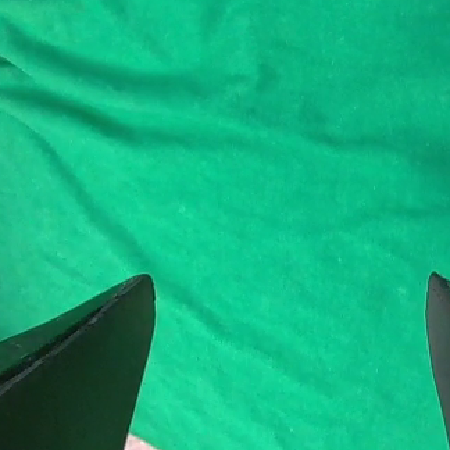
How far is the fingertip position from the green cloth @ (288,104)? A rough figure will do.

11 cm from the fingertips.

